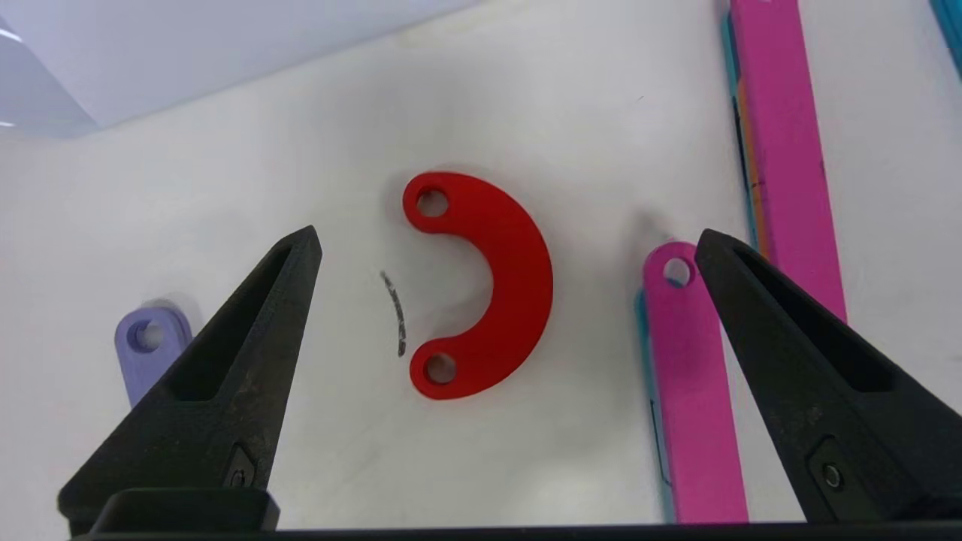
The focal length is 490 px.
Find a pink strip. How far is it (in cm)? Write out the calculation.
Position in the image: (682, 318)
Endpoints: (658, 389), (727, 379)
Apparent span = sqrt((727 - 658)^2 + (389 - 379)^2) = 70 px
True span: about 2.1 cm
Depth = focal length * true span / apparent span = 490 * 2.1 / 70 = 14.7 cm
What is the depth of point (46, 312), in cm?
15.2
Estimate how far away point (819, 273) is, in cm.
14.4
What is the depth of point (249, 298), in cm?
9.0
